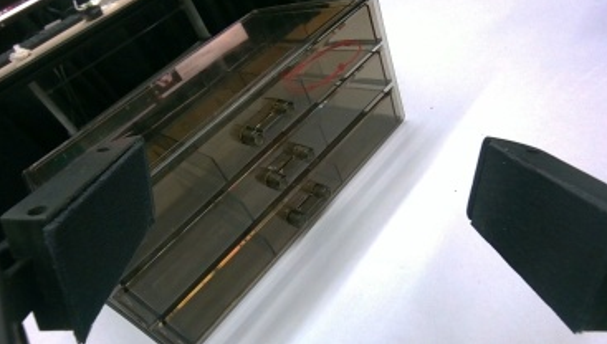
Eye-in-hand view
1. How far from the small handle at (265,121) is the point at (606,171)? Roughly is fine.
191 millimetres
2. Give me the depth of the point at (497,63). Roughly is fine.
313 millimetres
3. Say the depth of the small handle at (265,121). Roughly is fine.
201 millimetres
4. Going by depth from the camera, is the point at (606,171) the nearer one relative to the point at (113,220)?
no
